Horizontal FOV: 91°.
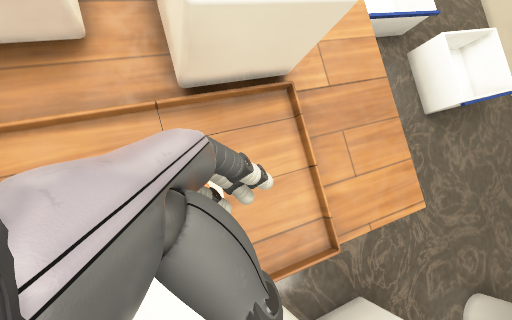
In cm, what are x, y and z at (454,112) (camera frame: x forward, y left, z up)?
(205.7, -162.0, 38.8)

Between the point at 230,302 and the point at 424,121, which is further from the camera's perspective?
the point at 424,121

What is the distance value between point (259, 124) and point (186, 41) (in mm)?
245

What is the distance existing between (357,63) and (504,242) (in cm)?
239.9

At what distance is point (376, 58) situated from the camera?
70.7cm

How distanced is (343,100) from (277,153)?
0.243m

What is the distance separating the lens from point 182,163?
9.1cm

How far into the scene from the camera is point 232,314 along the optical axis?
0.263 feet

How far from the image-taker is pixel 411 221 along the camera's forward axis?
176.6cm

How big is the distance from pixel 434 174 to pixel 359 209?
1672mm

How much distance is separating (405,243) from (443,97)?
1.064 meters

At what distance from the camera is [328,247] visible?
57.4 centimetres

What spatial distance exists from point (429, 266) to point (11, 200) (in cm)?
225.5

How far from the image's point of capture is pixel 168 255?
0.233 feet

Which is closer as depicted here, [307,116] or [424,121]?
[307,116]

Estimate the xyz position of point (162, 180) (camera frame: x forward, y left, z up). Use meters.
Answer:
(0.075, 0.028, -0.006)

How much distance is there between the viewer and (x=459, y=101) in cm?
170.5

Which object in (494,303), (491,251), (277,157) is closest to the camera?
(277,157)

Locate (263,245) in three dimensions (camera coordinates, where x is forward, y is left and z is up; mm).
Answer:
(527, -16, -179)

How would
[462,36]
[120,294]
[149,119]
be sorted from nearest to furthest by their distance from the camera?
[120,294], [149,119], [462,36]

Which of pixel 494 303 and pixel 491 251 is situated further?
pixel 491 251

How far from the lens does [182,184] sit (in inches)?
3.41

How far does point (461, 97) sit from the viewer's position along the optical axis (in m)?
1.689
